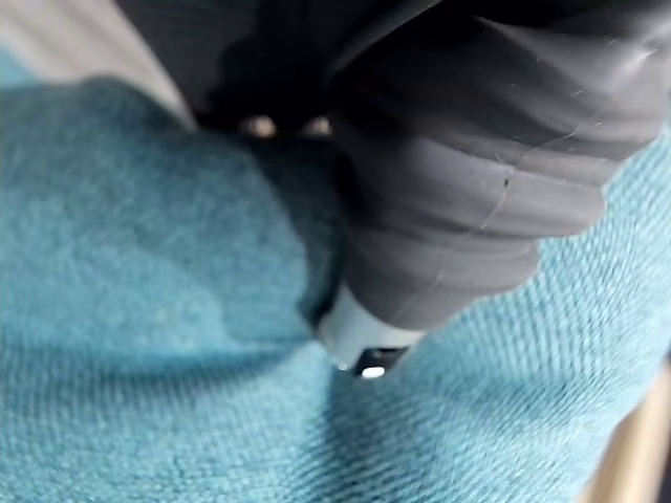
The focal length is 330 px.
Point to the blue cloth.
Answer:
[127,315]

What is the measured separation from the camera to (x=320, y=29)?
8.4 cm

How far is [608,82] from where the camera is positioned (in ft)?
0.276

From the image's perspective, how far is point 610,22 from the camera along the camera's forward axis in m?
0.079

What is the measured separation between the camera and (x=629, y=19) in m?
0.077

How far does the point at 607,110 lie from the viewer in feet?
0.286

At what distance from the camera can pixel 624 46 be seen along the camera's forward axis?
81 millimetres
